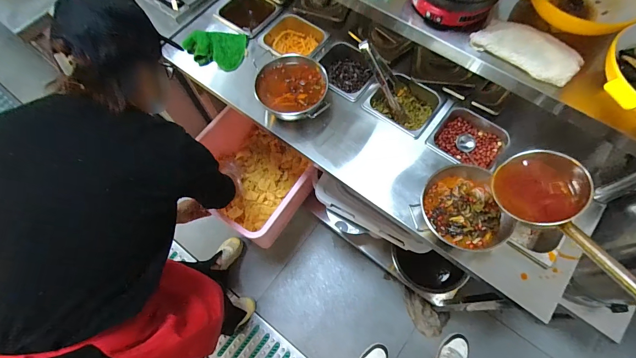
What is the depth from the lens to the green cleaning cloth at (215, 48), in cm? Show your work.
Edges: (181, 45), (246, 52)
Physical size parallel to the image plane ≈ 18.7 cm
Size in pixels = √((246 − 181)² + (52 − 45)²) = 65 px
Focal length ≈ 320 px
Distance from the camera = focal length × physical size ÷ size in pixels = 320 × 18.7 ÷ 65 = 92.1 cm
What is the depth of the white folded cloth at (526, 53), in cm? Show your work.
Edges: (484, 27), (576, 73)
Physical size parallel to the image plane ≈ 19.9 cm
Size in pixels = √((576 − 484)² + (73 − 27)²) = 103 px
Distance from the camera = focal length × physical size ÷ size in pixels = 320 × 19.9 ÷ 103 = 61.8 cm
